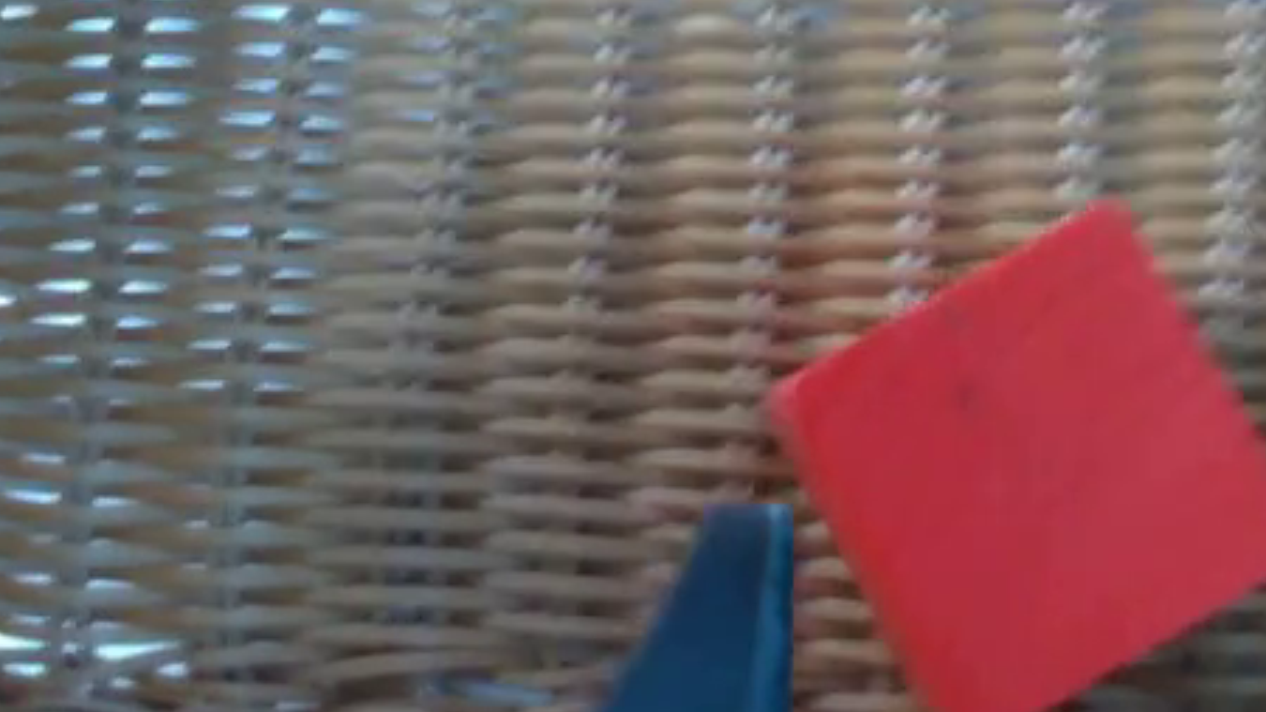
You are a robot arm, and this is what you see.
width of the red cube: 2.0 in
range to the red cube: 8.1 in
